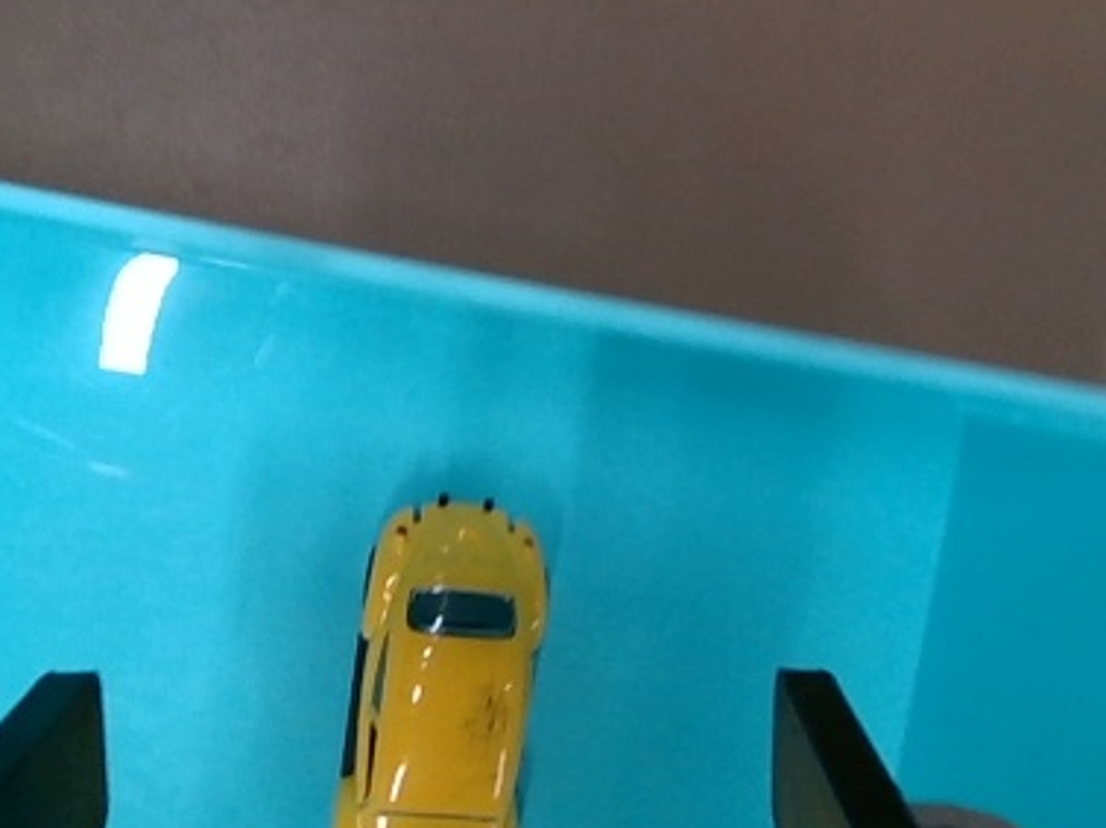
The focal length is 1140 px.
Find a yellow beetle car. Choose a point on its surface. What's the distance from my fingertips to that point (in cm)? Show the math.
Where the fingertips would meet: pixel (441, 693), depth ≈ 16.4 cm
Yellow beetle car: pixel (454, 610), depth ≈ 26.2 cm
Forward = object depth − fingertip depth = 26.2 − 16.4 = 9.8 cm
Right of the fingertips ≈ -0.3 cm
Down from the fingertips ≈ 1.8 cm
Straight-line distance = √(forward² + right² + down²) = √(9.8² + (-0.3)² + 1.8²) = 10.0 cm
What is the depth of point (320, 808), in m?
0.300
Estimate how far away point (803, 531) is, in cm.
31.4
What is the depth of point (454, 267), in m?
0.301
